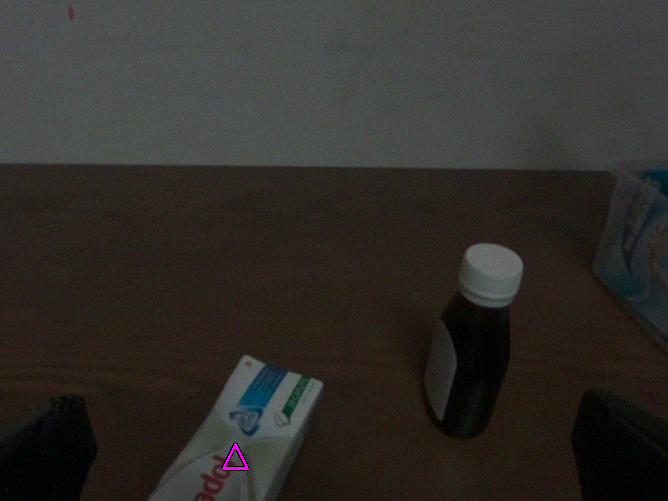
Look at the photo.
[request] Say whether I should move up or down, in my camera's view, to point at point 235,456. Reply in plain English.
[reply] For the jaws to point directly at point 235,456, the camera frame direction is down.
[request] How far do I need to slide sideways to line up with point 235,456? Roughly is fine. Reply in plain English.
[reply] Laterally, point 235,456 lies away from the gripper tips by 4 centimeters left.
